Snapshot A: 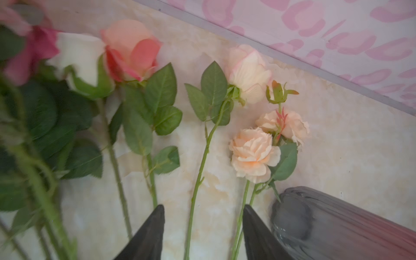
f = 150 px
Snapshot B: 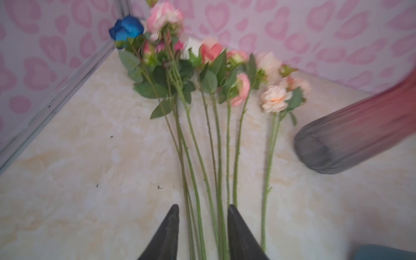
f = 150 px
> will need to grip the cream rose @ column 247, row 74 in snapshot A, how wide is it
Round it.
5 centimetres
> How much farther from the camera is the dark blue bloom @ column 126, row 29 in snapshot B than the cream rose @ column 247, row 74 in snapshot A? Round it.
10 centimetres
